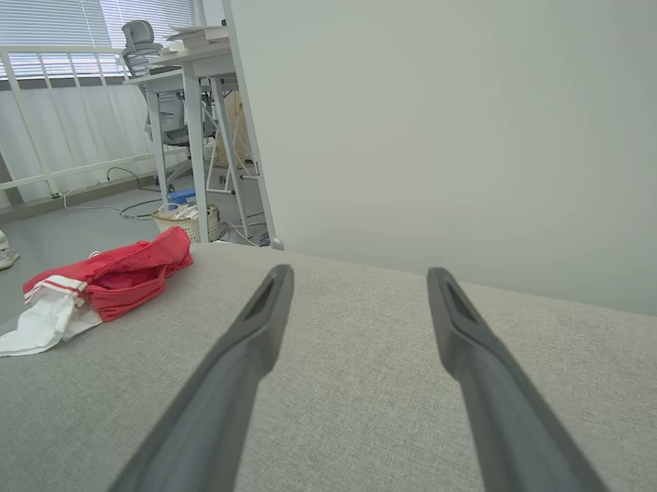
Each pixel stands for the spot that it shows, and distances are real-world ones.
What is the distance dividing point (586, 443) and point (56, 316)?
52.5 centimetres

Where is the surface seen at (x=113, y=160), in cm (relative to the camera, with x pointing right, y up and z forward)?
(-191.1, 75.9, 305.0)

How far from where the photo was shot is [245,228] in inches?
66.12

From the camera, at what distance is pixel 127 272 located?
0.42 metres

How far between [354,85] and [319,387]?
1.811 ft

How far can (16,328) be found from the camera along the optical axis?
0.45 m

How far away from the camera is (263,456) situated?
0.24m

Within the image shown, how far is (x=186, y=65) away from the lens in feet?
3.76

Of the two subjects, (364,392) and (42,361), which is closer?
(364,392)

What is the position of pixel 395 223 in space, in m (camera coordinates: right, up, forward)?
(0.142, 0.046, 0.704)

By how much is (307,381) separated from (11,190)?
3323 mm

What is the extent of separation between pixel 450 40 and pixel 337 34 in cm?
21.4

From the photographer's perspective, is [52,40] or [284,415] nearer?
[284,415]

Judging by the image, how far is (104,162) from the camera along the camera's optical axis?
299.6 cm

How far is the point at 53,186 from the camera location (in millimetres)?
2735

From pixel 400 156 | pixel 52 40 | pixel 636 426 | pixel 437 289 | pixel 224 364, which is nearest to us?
pixel 224 364

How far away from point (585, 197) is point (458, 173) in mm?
196

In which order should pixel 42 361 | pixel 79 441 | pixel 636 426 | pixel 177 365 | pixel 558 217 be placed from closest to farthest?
pixel 636 426, pixel 79 441, pixel 177 365, pixel 42 361, pixel 558 217

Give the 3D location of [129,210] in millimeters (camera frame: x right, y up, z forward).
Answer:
(-1452, 261, 2499)

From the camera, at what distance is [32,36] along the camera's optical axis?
239.7 cm

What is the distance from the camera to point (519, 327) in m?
0.33

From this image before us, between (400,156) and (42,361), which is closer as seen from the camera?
(42,361)

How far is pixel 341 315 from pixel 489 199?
36.2 centimetres
